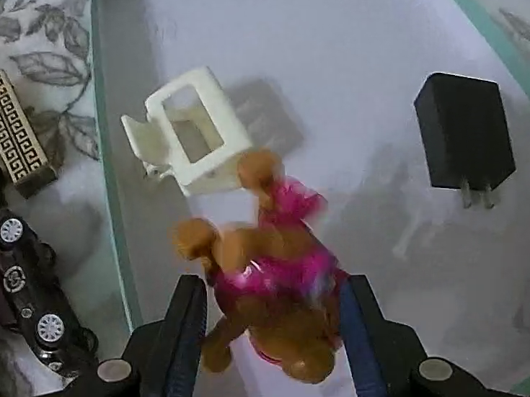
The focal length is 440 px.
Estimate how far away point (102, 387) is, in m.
0.070
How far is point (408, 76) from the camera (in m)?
0.242
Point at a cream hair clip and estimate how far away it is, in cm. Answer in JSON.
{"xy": [192, 134], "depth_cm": 18.2}
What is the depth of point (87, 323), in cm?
16.3
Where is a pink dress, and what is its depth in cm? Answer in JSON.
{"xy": [271, 285], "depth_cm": 11.3}
